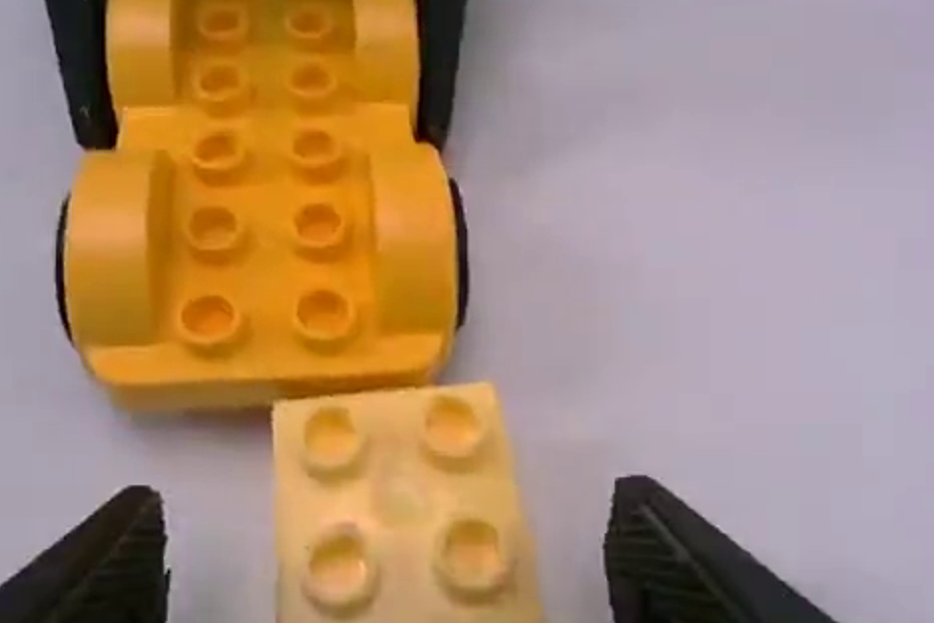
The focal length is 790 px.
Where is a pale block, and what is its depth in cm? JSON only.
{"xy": [406, 552], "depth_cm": 9.4}
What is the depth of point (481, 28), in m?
0.190
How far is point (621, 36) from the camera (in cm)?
19.0
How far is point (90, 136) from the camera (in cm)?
14.1
